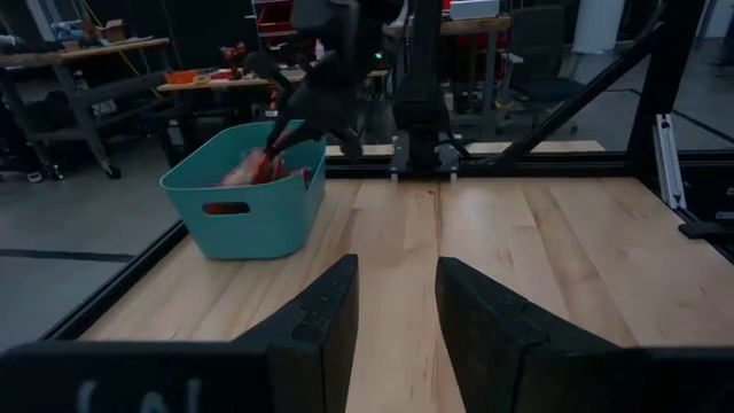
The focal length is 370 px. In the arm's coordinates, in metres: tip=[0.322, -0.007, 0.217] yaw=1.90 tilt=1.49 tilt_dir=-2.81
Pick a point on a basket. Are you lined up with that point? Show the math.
Basket: at (264, 233)
Spot straight below the gripper: below the picture
Error right in the picture ≈ -0.156 m
Error up in the picture ≈ 0.329 m
Picture right, in the arm's axes = (cos(yaw), sin(yaw)) = (cos(1.90), sin(1.90)) = (-0.323, 0.946)
Picture up, in the arm's axes = (-sin(yaw), cos(yaw)) = (-0.946, -0.323)
Move = error right × picture right + error up × picture up = -0.156 × (-0.323, 0.946) + 0.329 × (-0.946, -0.323) = (-0.261, -0.254) m
Target = tip + move = (0.322, -0.007) + (-0.261, -0.254) = (0.061, -0.261) m
Length of the move = √((-0.261)² + (-0.254)²) = 0.364 m
Lined up (within 0.02 m)? 0.364 ≥ 0.02, so no
